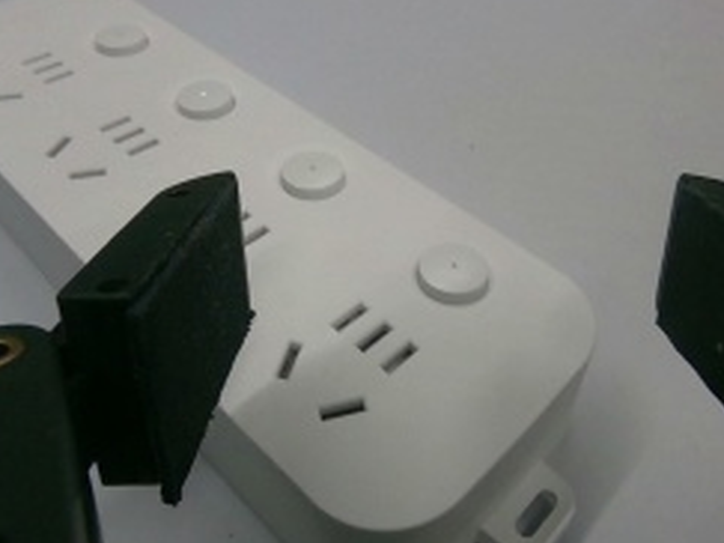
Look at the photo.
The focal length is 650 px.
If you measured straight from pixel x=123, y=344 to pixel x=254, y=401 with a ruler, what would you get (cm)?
4.3 centimetres
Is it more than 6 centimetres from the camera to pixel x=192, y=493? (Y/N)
Y
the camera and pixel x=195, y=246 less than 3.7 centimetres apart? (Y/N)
N
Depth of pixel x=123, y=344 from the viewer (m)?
0.071 metres
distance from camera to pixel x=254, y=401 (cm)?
11.1 centimetres
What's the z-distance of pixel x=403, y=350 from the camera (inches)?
4.7 inches
